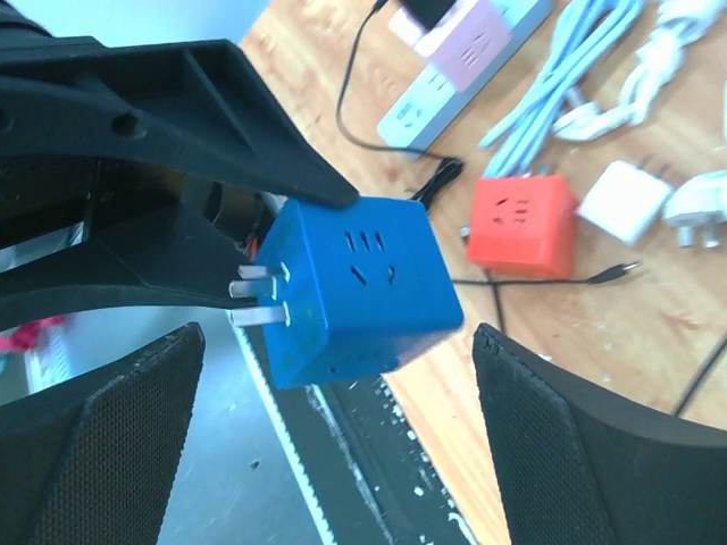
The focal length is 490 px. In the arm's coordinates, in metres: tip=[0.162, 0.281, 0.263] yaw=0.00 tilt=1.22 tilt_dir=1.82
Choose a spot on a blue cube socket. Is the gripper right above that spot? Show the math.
Blue cube socket: at (349, 281)
Where the gripper would land: (359, 338)
Offset right in the image: about -0.004 m
Offset up in the image: about 0.019 m
Image right, in the arm's axes = (cos(yaw), sin(yaw)) = (cos(0.00), sin(0.00)) = (1.000, 0.000)
Image up, in the arm's axes = (-sin(yaw), cos(yaw)) = (0.000, 1.000)
Move = offset right * image right + offset up * image up = -0.004 * (1.000, 0.000) + 0.019 * (0.000, 1.000) = (-0.004, 0.019) m
Goal = tip + move = (0.162, 0.281) + (-0.004, 0.019) = (0.158, 0.300) m
Distance to move = sqrt((-0.004)^2 + 0.019^2) = 0.019 m
Lined up (within 0.02 m)? 0.019 < 0.02, so yes
